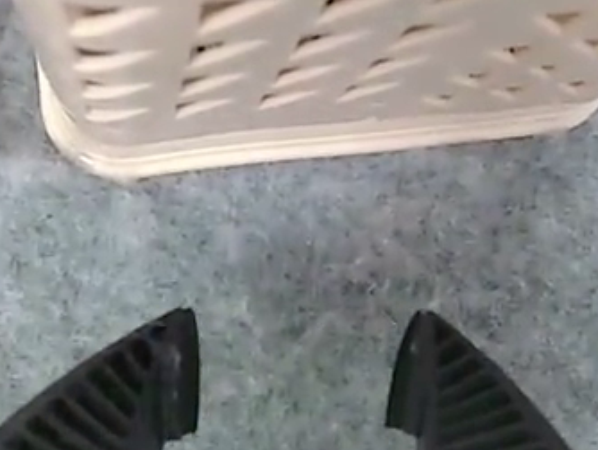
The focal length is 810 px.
Is the grey carpet seen at (x=264, y=228) nearer than 15 centimetres to the camera or not? Reply YES or NO.

NO.

Which is nearer in depth, the spot at pixel (x=158, y=122) or the spot at pixel (x=178, y=384)?

The spot at pixel (x=178, y=384).

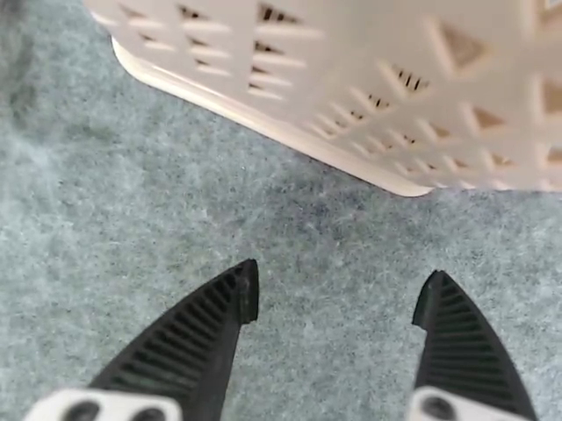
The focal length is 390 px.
Is the beige perforated basket seen at (x=351, y=79) nearer than 10 centimetres to the camera or not? Reply YES or NO.

YES.

Which is nearer in depth, the spot at pixel (x=170, y=386) or the spot at pixel (x=133, y=232)?

The spot at pixel (x=170, y=386).

